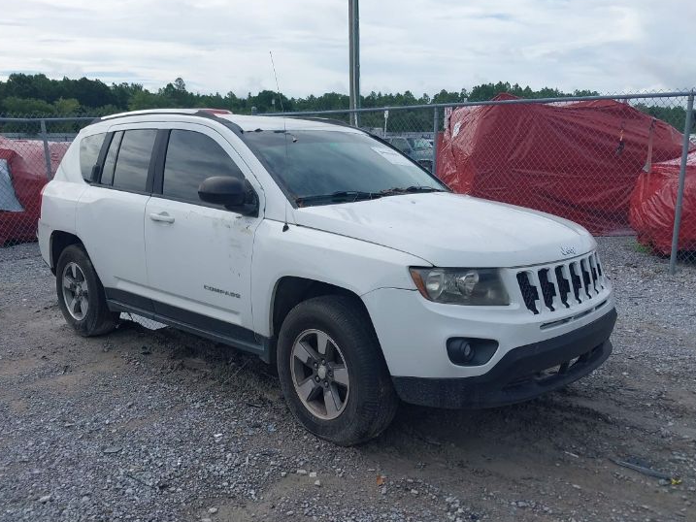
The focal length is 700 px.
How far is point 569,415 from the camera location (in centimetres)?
440

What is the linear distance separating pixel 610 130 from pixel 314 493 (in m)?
9.21

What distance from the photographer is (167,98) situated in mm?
26207

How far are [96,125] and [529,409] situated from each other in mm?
4194

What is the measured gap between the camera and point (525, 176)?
11.1 metres

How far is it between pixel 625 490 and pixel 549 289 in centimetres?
108

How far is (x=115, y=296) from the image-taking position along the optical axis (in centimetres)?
551

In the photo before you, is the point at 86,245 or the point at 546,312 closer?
the point at 546,312

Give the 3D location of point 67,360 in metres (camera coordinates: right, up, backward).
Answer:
(-2.28, -0.81, -5.61)

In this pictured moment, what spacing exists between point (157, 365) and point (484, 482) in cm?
286

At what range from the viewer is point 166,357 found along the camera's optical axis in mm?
5618

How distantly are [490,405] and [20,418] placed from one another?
3020 millimetres

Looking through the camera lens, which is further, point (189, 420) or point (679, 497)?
point (189, 420)

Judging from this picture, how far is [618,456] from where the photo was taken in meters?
3.91

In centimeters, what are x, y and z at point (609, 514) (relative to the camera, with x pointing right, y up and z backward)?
(125, -121, -334)

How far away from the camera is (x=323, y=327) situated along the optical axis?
383 centimetres

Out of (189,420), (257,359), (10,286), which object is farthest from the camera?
(10,286)

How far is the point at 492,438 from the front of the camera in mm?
4140

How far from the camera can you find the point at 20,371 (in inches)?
212

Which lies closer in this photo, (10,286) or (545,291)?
(545,291)

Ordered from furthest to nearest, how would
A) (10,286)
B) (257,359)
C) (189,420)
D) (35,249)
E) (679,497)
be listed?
1. (35,249)
2. (10,286)
3. (257,359)
4. (189,420)
5. (679,497)

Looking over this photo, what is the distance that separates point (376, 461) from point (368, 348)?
0.69 metres

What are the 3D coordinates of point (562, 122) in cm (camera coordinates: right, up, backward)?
(336, 217, -1096)
